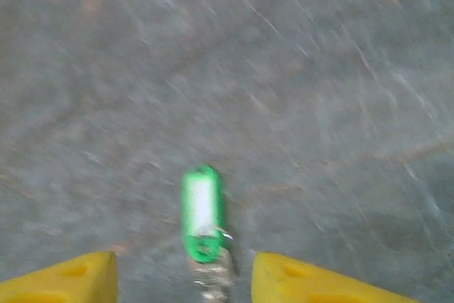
Q: Give me a length estimate for the green tag at pixel (203, 211). No need to be exact.
A: 5 centimeters
Q: For this image, determine the depth of the green tag at pixel (203, 211). No need to be exact.
A: 20 centimeters
